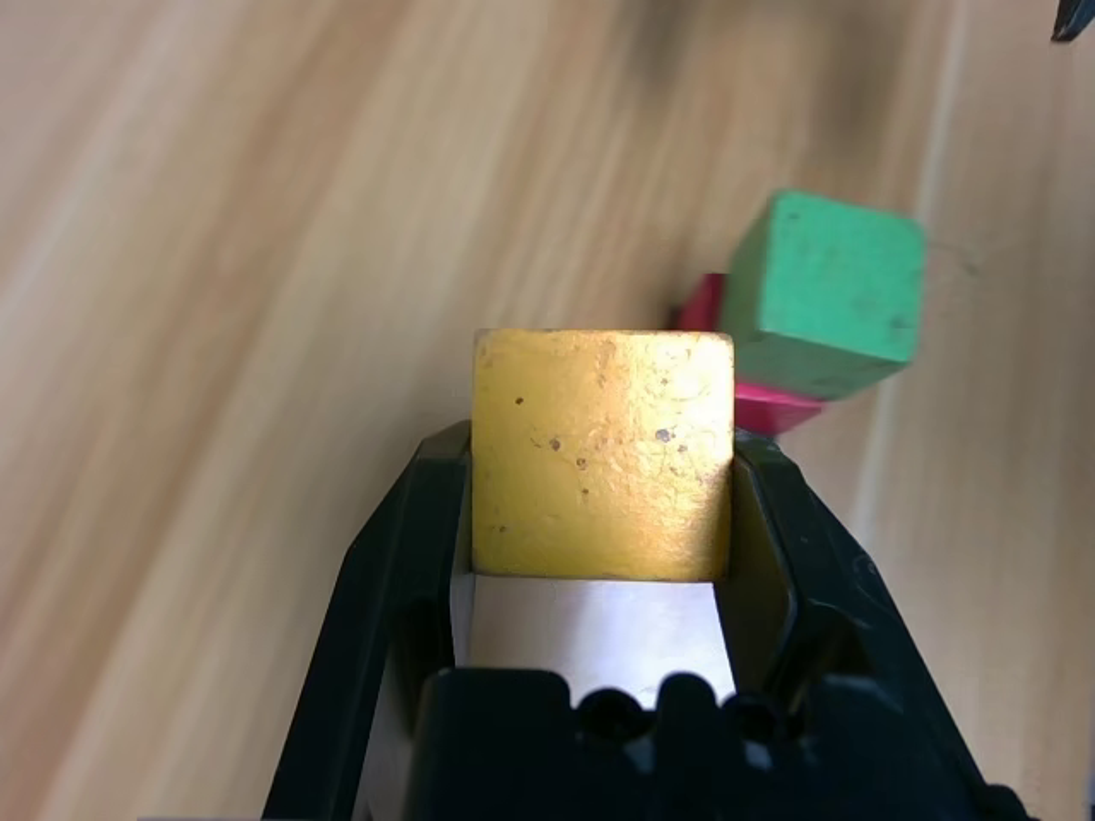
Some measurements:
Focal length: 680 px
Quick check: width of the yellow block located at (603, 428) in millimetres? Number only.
40
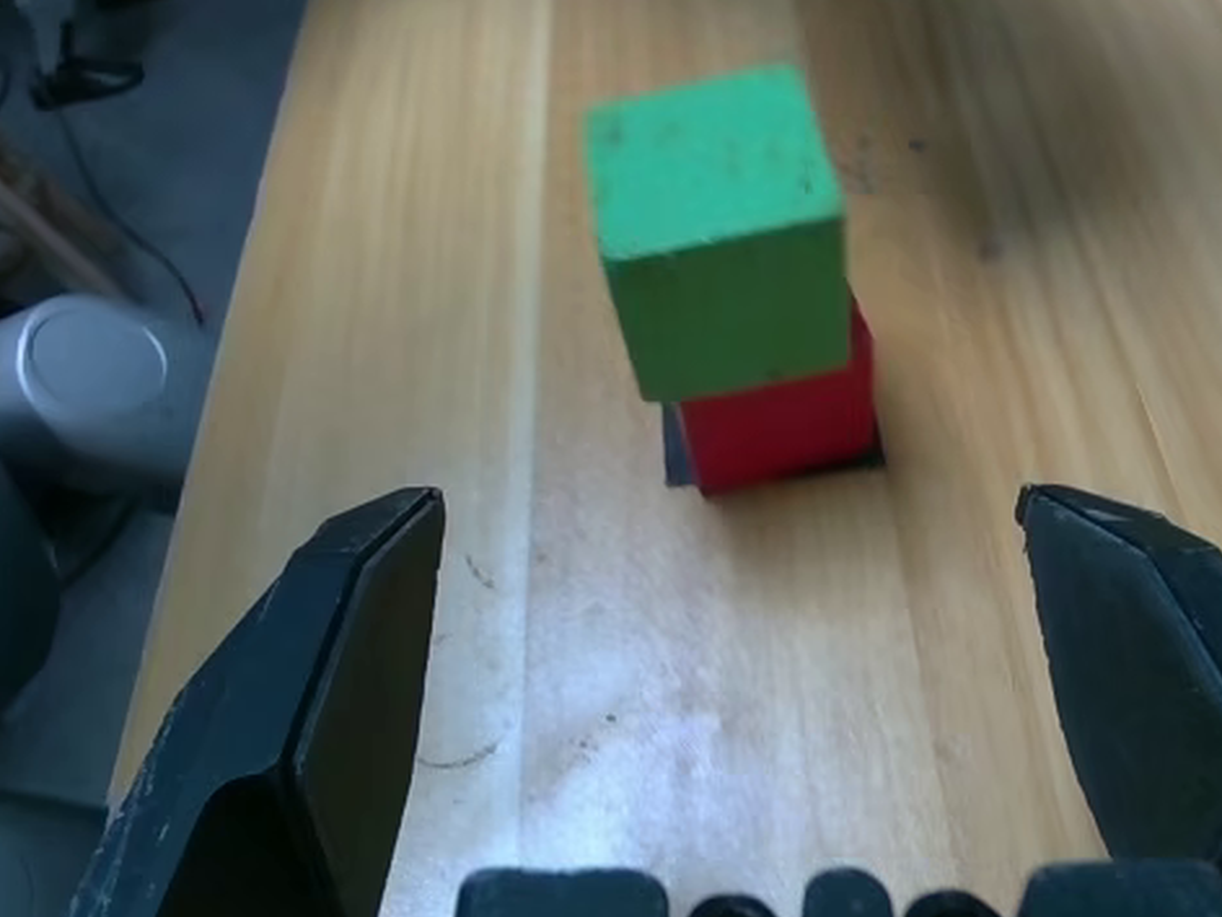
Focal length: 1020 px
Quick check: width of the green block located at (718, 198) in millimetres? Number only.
39
